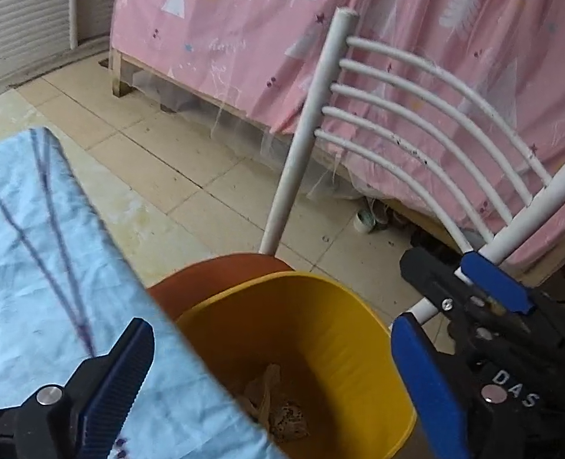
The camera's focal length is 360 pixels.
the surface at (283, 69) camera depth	43.0 inches
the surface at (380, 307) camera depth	45.7 inches
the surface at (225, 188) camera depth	52.8 inches
